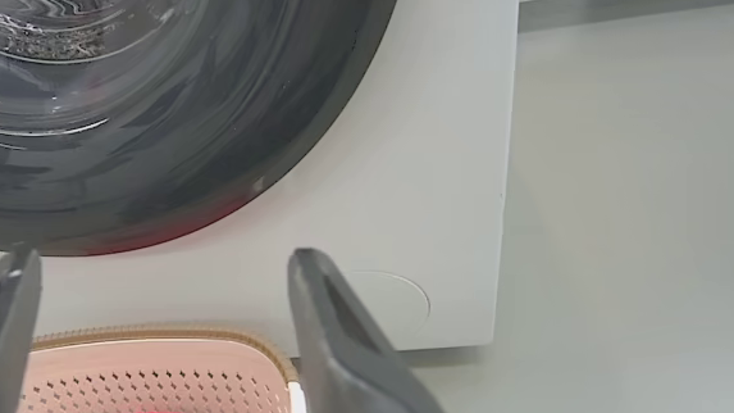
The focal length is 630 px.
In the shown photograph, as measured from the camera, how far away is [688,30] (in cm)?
111.9

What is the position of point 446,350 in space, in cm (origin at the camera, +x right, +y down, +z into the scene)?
(7.5, 14.3, 65.7)

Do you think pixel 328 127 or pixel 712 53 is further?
pixel 712 53

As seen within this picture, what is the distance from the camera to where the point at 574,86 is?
103.0cm

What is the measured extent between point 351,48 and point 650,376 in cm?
42.2

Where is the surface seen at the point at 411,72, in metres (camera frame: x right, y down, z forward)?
(0.026, -0.086, 0.439)

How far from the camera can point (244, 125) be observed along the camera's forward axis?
1.362 ft

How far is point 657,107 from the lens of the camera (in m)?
0.96

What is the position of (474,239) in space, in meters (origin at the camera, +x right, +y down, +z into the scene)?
(0.080, 0.027, 0.537)

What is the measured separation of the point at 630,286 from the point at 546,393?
0.535 ft

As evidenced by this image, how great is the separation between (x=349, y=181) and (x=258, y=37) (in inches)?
5.39

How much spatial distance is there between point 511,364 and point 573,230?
20.9 centimetres

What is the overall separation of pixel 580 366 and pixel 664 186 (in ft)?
0.95

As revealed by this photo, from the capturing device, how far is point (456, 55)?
0.44 metres

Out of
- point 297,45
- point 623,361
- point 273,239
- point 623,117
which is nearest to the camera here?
point 297,45

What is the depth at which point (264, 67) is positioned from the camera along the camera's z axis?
0.40 metres

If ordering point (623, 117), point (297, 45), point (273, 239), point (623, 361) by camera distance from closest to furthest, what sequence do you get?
point (297, 45) < point (273, 239) < point (623, 361) < point (623, 117)

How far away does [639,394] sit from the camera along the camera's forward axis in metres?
0.61

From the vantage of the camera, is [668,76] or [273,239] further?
[668,76]

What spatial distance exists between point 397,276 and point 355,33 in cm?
22.8

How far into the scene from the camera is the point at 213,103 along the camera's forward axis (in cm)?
41.0

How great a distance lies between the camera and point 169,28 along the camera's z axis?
0.40 m

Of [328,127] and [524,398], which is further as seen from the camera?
[524,398]
